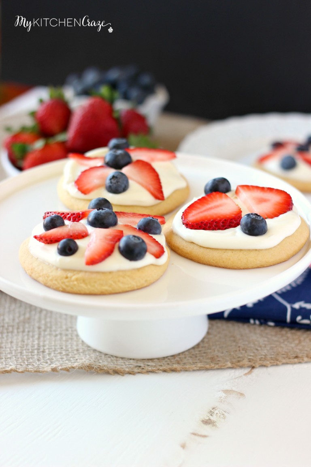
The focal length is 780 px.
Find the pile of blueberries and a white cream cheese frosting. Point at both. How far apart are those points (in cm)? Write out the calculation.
Pile of blueberries: pixel (116, 80), depth ~ 75.4 cm
White cream cheese frosting: pixel (79, 255), depth ~ 40.0 cm
Offset in the image plane ~ 15.8 cm
Depth offset = 75.4 - 40.0 = 35.4 cm
Total distance = sqrt(offset in the image plane**2 + depth offset**2) = sqrt(15.8**2 + 35.4**2) = 38.8 cm
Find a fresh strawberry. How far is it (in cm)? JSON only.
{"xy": [212, 213], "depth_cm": 43.6}
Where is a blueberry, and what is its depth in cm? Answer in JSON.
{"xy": [102, 218], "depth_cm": 41.3}
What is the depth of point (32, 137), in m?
0.623
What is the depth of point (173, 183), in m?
0.484
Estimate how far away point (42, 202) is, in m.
0.491
